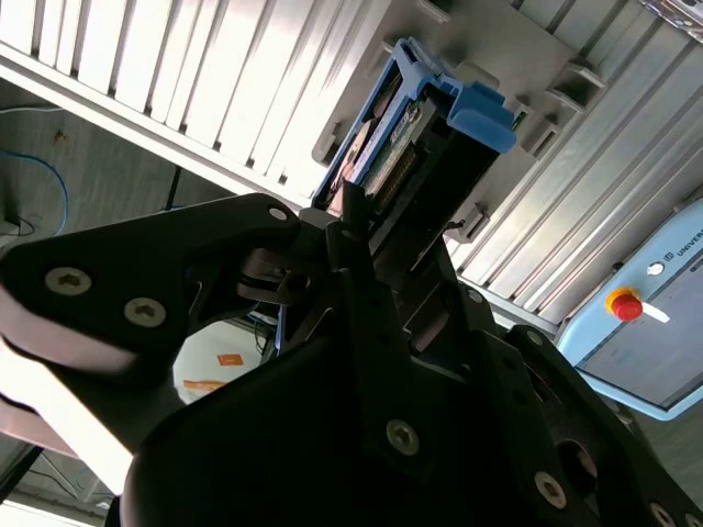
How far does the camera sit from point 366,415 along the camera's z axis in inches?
2.65

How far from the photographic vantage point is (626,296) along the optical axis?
1.576 feet

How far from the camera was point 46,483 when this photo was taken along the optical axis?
214.4 cm

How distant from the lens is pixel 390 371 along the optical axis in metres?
0.078

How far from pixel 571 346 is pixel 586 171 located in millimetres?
211

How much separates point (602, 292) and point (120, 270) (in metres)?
0.528

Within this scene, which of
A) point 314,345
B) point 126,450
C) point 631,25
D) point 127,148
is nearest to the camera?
point 126,450

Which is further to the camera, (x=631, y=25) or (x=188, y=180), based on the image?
(x=188, y=180)

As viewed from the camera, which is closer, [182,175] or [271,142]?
[271,142]

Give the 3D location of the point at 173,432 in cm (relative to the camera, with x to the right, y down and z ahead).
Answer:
(-2.4, 2.4, 6.0)

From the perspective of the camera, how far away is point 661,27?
1.262 ft

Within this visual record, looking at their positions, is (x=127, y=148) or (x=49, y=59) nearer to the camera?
(x=49, y=59)

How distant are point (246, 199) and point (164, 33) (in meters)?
0.402

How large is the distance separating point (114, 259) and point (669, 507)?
4.49 inches

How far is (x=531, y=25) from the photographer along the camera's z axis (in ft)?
1.270

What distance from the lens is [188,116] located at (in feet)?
1.523

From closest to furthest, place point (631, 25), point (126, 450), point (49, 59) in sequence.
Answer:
point (126, 450) < point (631, 25) < point (49, 59)

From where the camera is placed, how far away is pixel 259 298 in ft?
0.368

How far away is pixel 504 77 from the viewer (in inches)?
16.13

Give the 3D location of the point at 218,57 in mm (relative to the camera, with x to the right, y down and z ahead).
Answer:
(-131, -202, 428)

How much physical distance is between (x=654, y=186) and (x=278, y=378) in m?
0.520

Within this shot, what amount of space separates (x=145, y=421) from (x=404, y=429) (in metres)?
0.041

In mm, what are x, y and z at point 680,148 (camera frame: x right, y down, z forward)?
(336, -114, 437)
